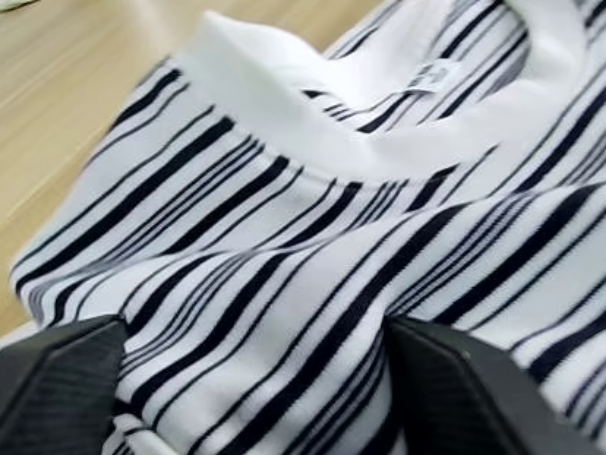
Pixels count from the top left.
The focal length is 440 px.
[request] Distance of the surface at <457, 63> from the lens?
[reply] The depth is 18.1 cm.
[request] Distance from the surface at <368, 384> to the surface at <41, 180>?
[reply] Estimated: 20.6 cm.
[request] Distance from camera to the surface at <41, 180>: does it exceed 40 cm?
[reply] nope
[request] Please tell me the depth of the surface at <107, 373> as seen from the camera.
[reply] It's about 7.7 cm away.
